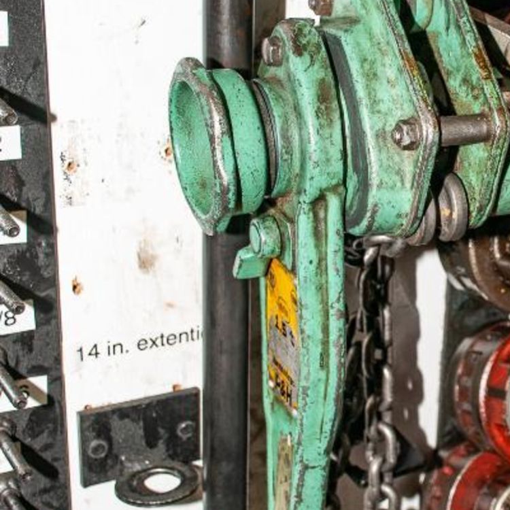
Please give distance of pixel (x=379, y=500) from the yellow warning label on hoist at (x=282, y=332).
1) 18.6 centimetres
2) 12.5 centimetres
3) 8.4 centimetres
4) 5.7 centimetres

2)

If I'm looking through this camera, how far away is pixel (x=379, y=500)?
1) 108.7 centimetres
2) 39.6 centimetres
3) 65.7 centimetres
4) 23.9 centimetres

1)

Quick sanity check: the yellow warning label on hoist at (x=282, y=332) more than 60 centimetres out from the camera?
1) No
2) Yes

2)

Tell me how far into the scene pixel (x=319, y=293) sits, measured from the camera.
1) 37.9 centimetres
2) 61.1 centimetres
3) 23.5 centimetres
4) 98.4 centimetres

4)

